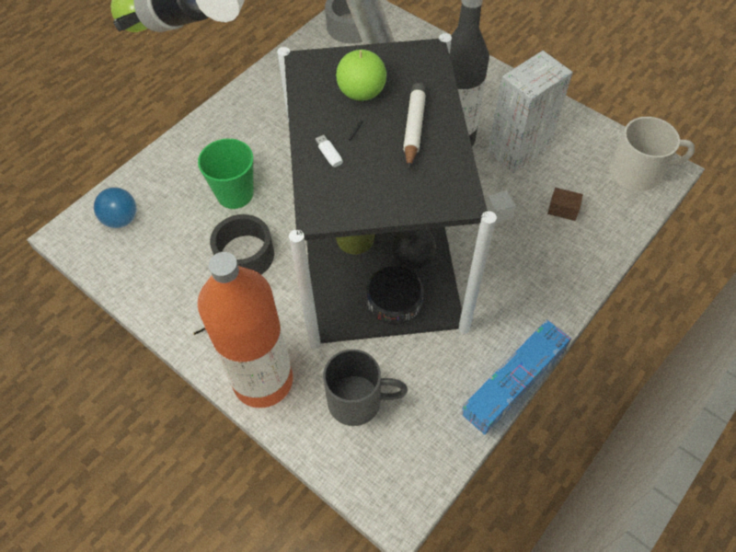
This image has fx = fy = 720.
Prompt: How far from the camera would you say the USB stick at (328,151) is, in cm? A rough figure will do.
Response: 88 cm

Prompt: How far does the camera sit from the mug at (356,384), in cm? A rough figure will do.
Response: 103 cm

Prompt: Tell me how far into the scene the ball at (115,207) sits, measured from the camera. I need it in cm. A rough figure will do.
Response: 113 cm

